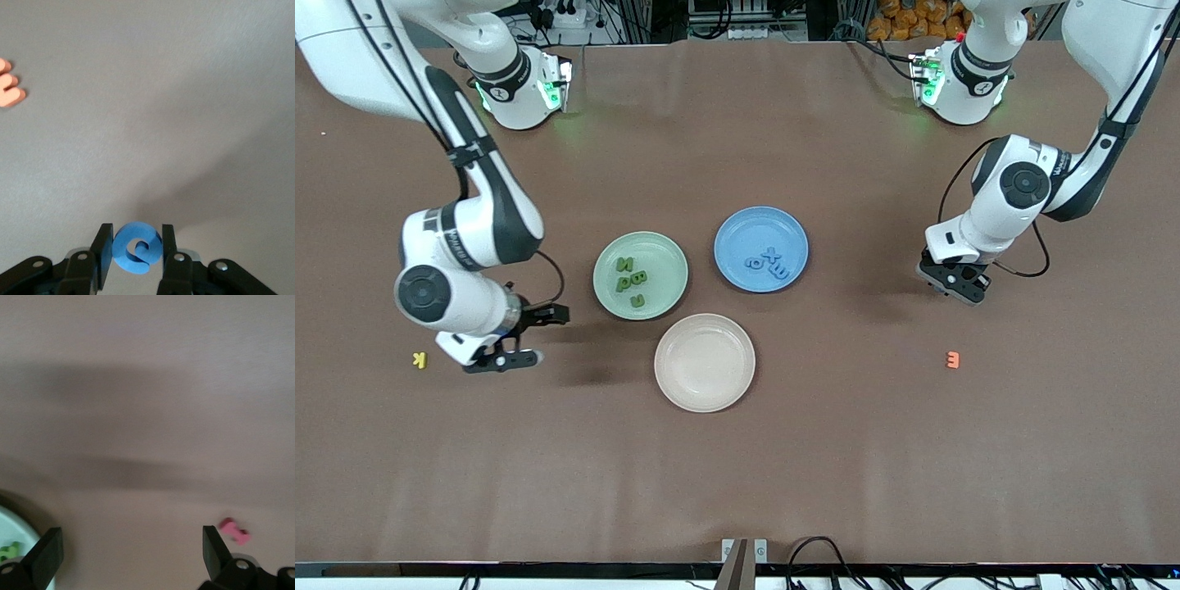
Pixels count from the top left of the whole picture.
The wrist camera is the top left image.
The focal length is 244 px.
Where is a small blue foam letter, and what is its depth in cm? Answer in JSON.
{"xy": [137, 248], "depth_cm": 15.4}
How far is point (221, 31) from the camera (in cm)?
17.6
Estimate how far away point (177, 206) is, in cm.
18.8
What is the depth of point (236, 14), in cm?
17.4
